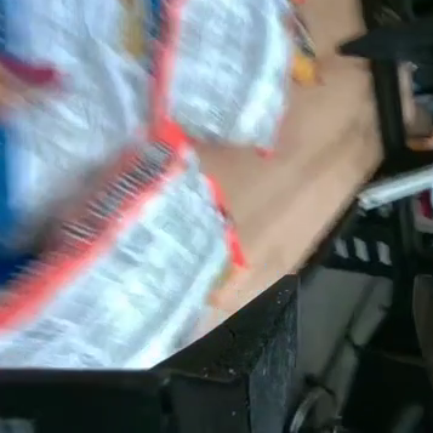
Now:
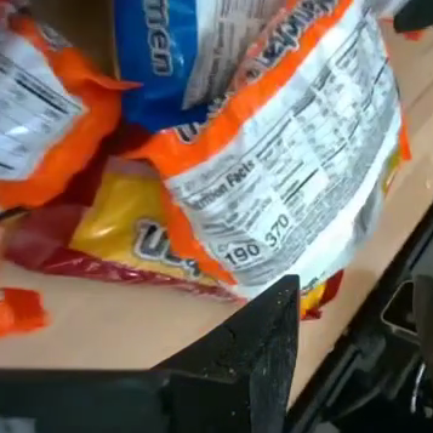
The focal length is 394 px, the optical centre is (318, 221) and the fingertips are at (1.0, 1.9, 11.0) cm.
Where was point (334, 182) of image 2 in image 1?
[147, 317]
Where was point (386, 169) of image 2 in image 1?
[213, 284]
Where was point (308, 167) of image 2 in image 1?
[121, 311]
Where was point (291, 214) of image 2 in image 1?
[103, 351]
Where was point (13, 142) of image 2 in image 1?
out of view
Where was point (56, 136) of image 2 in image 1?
out of view
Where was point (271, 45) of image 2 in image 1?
[89, 214]
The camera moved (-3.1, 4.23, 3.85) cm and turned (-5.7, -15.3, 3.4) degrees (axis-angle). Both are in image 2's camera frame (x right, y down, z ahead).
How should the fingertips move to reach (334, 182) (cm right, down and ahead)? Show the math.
In image 1: (147, 317)
Lens distortion: small
With the camera's turn undone = (147, 317) rotated by (5.7, 15.3, -3.4) degrees = (268, 277)
Parallax in y = 277 - 182 = 95 px
Pixels from centre = 277 - 221 = 56 px
Depth = (focal length * move down - pixels from centre * move ahead) / parallax = (394 * 4.23 - 56 * 3.85) / 95 = (1666.62 - 215.6) / 95 = 1451.02 / 95 = 15.3 cm
Right of the camera = (x - centre x) * depth / focal length = (334 - 318) * 15.3 / 394 = 0.6 cm
Down from the camera = (y - centre y) * depth / focal length = (182 - 221) * 15.3 / 394 = -1.5 cm
From the fingertips = (right, down, depth) - fingertips = (0.6, -1.5, 15.3) - (1.0, 1.9, 11.0) = (-0.4, -3.4, 4.3) cm
Between the fingers? no
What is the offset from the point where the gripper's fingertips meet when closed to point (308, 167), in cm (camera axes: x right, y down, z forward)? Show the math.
In image 1: (121, 311)
Lens distortion: small
With the camera's turn undone = (121, 311) rotated by (5.7, 15.3, -3.4) degrees = (246, 272)
Parallax in y = 272 - 167 = 105 px
Pixels from centre = 272 - 221 = 51 px
Depth = (focal length * move down - pixels from centre * move ahead) / parallax = (394 * 4.23 - 51 * 3.85) / 105 = (1666.62 - 196.35) / 105 = 1470.27 / 105 = 14.0 cm
Right of the camera = (x - centre x) * depth / focal length = (308 - 318) * 14.0 / 394 = -0.4 cm
Down from the camera = (y - centre y) * depth / focal length = (167 - 221) * 14.0 / 394 = -1.9 cm
From the fingertips = (right, down, depth) - fingertips = (-0.4, -1.9, 14.0) - (1.0, 1.9, 11.0) = (-1.4, -3.8, 3.0) cm
Between the fingers? no
